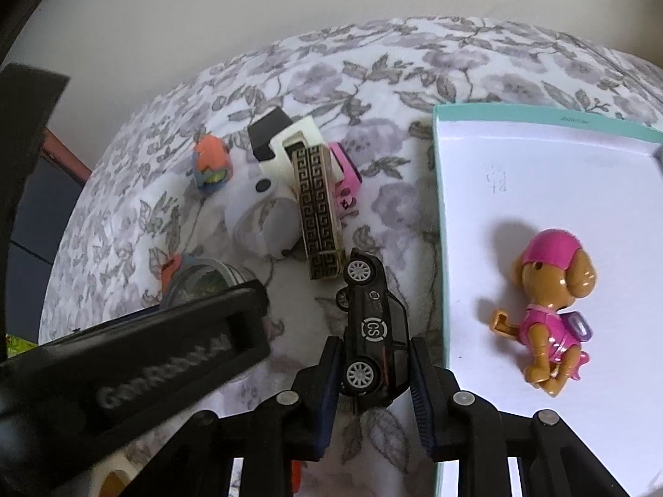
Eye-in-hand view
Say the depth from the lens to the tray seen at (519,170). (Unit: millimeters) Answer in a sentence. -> The depth of the tray seen at (519,170) is 170 mm.
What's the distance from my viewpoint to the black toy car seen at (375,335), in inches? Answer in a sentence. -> In camera coordinates, the black toy car seen at (375,335) has a depth of 4.3 in.
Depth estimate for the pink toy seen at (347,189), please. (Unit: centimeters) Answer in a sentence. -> The z-distance from the camera to the pink toy seen at (347,189) is 17.8 cm.
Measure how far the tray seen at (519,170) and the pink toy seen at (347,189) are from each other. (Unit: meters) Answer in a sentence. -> From the tray seen at (519,170) to the pink toy seen at (347,189) it is 0.119 m.
